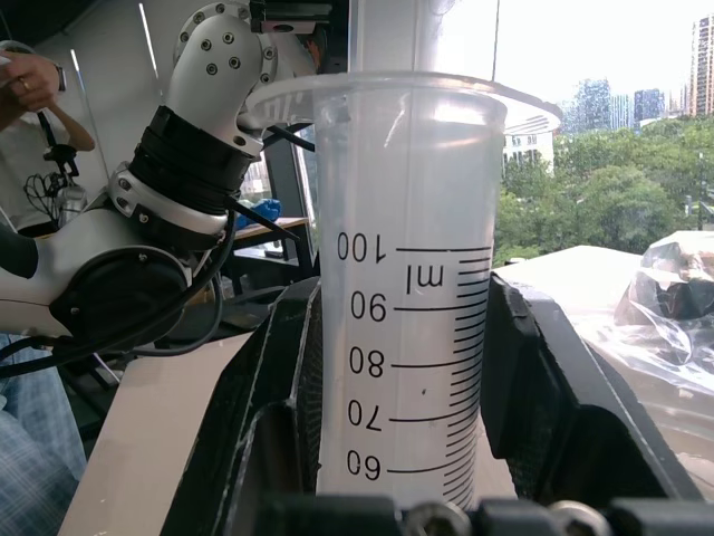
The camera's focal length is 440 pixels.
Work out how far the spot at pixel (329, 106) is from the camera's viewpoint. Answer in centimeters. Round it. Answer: 7 cm
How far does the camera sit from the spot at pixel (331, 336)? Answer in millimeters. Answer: 81 mm
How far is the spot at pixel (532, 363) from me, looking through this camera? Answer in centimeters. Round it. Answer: 7 cm
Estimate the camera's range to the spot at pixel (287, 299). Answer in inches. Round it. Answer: 3 in
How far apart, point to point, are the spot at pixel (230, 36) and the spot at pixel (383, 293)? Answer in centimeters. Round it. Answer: 19 cm
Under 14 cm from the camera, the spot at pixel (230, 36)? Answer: no
